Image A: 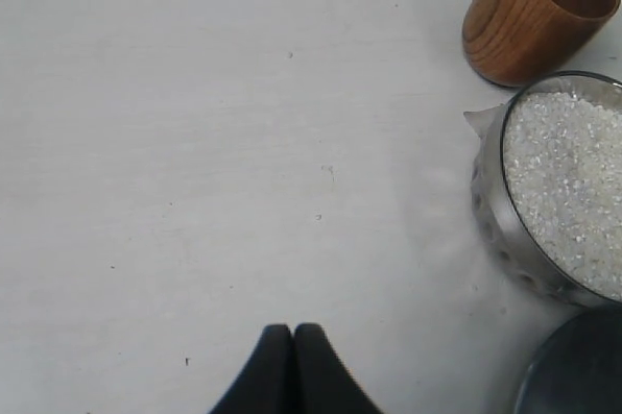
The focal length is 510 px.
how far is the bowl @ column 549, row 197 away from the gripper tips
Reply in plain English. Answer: The separation between the fingertips and the bowl @ column 549, row 197 measures 22.5 cm.
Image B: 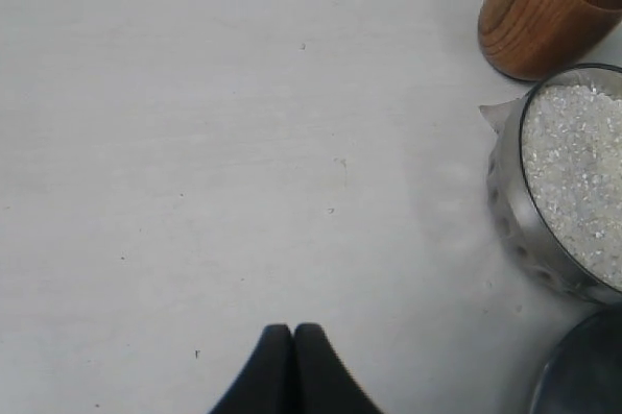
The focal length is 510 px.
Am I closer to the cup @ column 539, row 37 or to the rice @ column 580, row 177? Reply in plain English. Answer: Among the cup @ column 539, row 37 and the rice @ column 580, row 177, the end effector's fingertips are closer to the rice.
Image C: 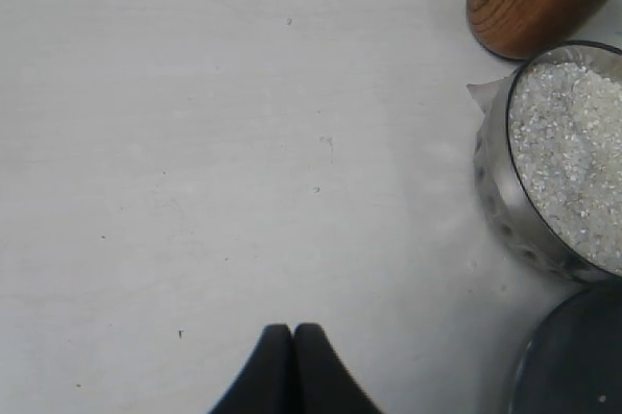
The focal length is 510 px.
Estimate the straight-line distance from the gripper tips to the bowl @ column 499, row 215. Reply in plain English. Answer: The bowl @ column 499, row 215 is located 20.4 cm from the end effector's fingertips.
